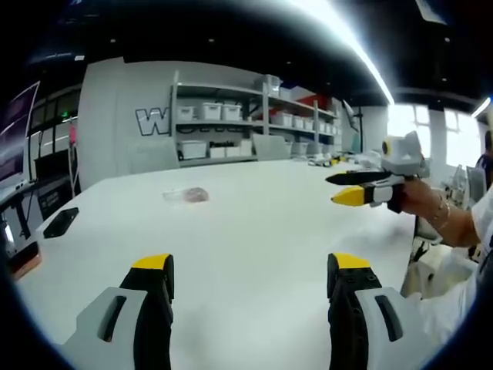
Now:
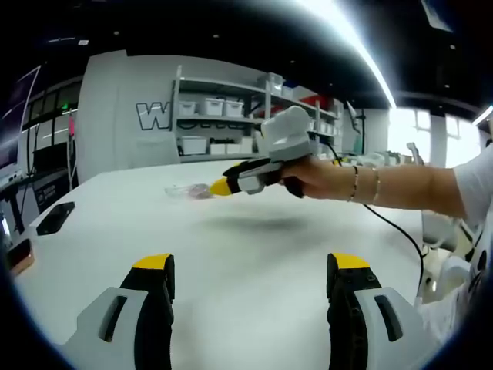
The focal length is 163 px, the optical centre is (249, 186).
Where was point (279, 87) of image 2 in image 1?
[276, 88]
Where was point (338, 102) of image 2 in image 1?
[336, 101]
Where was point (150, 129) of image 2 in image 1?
[150, 135]
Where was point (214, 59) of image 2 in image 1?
[211, 63]
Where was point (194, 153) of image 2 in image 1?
[194, 157]
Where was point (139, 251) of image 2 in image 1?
[139, 249]
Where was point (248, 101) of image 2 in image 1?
[246, 104]
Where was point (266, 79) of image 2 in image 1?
[264, 81]
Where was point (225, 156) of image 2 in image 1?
[225, 159]
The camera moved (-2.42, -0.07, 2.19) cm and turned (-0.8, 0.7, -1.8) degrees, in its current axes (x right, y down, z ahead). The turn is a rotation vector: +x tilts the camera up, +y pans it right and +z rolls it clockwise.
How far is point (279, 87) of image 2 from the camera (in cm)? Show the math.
In image 1: (276, 88)
Lens distortion: too large to triangulate
Depth by eye: about 279.1 cm
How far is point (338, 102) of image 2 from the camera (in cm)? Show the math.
In image 1: (336, 101)
Lens distortion: too large to triangulate
Depth by eye: about 424.1 cm
